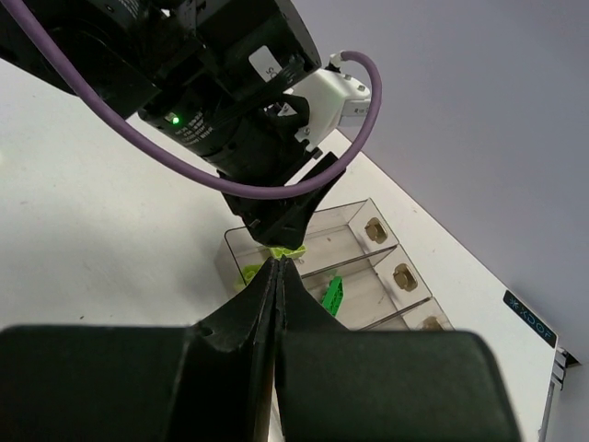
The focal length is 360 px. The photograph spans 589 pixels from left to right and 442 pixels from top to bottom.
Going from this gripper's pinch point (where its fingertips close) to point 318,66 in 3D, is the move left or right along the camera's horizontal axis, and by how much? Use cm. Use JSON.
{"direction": "right", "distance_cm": 2.1}

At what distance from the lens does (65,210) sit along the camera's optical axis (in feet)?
1.328

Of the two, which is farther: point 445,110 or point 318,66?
point 445,110

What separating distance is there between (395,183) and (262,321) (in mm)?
622

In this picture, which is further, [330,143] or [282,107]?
[330,143]

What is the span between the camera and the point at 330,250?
519 mm

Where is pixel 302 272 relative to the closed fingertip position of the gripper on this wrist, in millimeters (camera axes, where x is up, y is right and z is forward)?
(-44, 16, 329)

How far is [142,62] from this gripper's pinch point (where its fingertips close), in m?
0.137

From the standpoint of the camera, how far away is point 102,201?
428mm

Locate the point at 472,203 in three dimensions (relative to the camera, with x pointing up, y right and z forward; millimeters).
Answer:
(37, 296, 597)

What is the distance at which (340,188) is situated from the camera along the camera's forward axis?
601 millimetres

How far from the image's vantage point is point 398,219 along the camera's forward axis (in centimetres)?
61.3

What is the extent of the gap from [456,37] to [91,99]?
0.505m

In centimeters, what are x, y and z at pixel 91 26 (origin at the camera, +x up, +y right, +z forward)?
(9.7, -9.9, 17.3)

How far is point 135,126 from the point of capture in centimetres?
50.8

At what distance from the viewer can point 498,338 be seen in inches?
21.74

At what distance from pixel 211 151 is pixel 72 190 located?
0.259 metres

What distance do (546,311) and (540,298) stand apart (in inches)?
1.08

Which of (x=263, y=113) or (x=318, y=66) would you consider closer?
(x=318, y=66)

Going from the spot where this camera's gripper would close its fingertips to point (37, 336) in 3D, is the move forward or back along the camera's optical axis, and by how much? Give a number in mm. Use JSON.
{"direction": "back", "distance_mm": 117}

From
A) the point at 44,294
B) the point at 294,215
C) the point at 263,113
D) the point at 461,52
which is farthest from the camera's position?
the point at 461,52

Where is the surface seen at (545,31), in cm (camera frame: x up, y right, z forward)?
(23.9, 30.7, 43.8)

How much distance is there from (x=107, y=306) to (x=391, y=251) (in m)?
0.352

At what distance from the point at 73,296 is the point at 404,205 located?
0.515 metres

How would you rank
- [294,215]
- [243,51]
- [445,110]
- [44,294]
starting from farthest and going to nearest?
[445,110], [44,294], [294,215], [243,51]

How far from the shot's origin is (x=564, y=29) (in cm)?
42.6

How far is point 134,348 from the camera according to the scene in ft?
0.105
